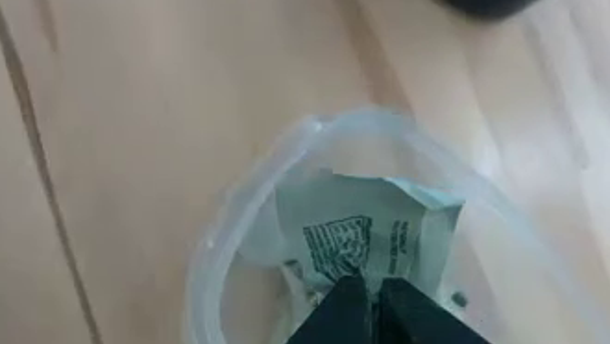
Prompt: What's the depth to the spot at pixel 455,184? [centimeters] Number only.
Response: 23.8

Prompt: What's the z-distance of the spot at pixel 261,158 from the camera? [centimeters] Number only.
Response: 20.0

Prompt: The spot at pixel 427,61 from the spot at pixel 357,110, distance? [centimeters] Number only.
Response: 4.6

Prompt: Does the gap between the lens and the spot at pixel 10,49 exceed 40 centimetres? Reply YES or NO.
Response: NO

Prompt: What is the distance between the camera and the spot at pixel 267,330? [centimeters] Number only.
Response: 18.2

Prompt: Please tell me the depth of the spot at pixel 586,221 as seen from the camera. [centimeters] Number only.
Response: 27.1

